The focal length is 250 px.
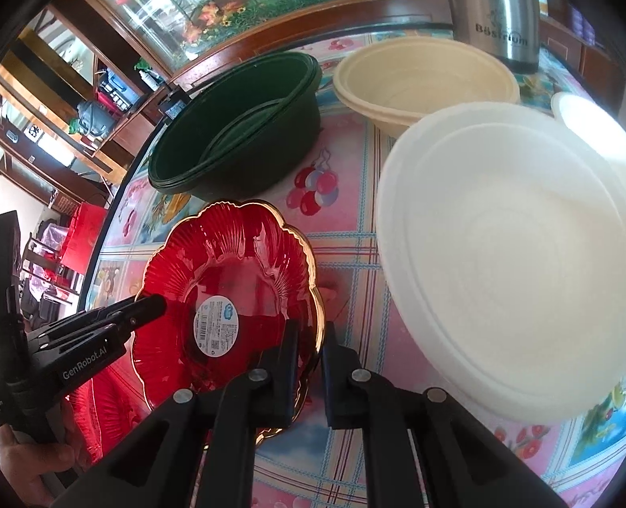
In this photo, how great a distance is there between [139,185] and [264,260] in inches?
14.54

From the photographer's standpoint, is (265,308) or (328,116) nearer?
(265,308)

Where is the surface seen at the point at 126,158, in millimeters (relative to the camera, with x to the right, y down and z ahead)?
(-1556, -828, 1526)

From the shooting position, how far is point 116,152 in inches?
55.61

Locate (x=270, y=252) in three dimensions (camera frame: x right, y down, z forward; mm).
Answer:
(-26, -1, 152)

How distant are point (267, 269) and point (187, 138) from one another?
0.19 m

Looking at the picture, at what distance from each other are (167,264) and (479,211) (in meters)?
0.22

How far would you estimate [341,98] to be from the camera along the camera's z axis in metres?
0.16

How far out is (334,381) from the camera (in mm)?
76

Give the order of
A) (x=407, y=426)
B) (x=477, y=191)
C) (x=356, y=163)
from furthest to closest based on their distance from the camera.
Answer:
(x=356, y=163) > (x=477, y=191) > (x=407, y=426)

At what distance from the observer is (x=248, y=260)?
6.48 inches

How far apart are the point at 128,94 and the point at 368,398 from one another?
176.3 cm

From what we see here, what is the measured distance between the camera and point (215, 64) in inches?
34.00

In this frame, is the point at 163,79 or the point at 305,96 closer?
the point at 305,96

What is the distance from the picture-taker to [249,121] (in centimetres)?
25.3

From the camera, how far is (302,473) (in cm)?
10.6

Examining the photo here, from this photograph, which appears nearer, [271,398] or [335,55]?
[271,398]

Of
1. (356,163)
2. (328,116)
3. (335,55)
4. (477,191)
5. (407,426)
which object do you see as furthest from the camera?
(335,55)

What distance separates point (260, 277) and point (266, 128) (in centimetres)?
9.4

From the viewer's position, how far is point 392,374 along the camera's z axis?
0.12 metres

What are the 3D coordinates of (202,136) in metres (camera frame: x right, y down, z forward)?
(-0.126, -0.137, 0.240)

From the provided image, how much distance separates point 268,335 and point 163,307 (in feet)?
0.29

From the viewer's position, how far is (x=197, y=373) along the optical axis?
0.484 ft
